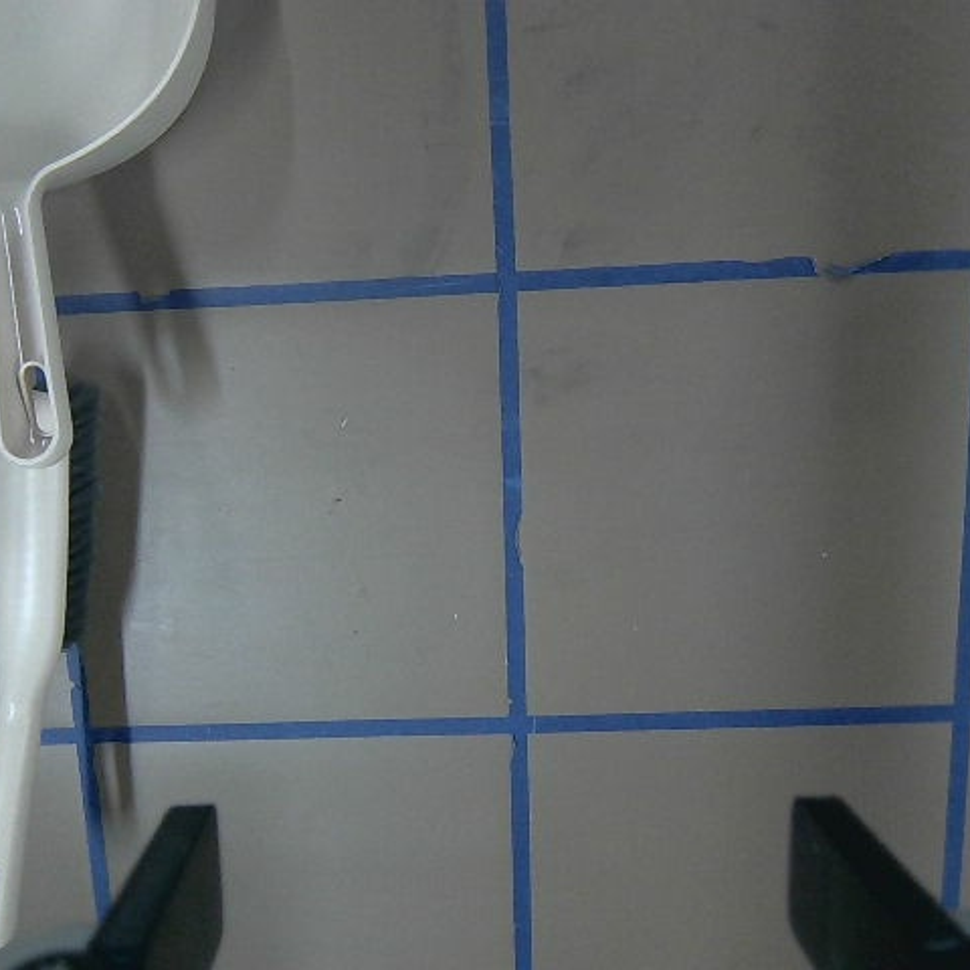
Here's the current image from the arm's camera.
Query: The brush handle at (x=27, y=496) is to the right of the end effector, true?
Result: No
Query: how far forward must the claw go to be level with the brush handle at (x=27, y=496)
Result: 28.7 cm
